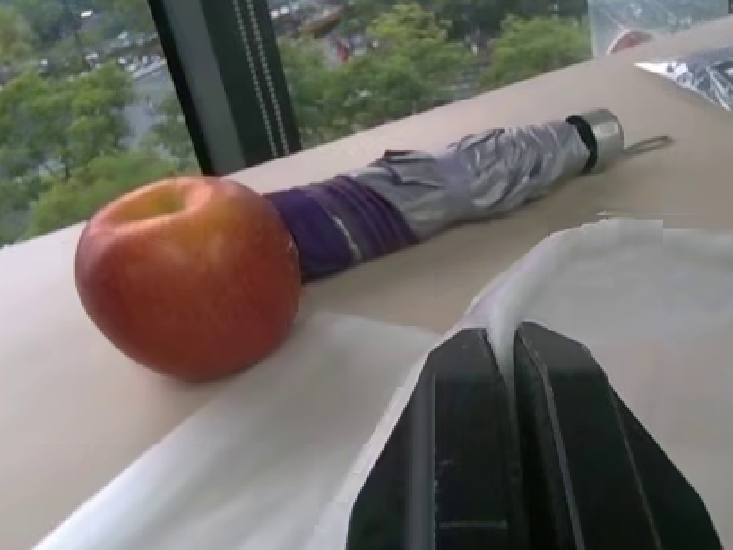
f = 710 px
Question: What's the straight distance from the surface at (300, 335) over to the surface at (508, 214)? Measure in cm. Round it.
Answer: 14cm

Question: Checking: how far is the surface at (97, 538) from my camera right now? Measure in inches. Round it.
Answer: 9in

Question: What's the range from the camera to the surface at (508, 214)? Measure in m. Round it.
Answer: 0.39m

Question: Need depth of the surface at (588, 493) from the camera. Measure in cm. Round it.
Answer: 6cm

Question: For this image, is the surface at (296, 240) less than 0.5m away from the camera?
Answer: Yep

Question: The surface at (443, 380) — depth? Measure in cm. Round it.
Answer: 8cm

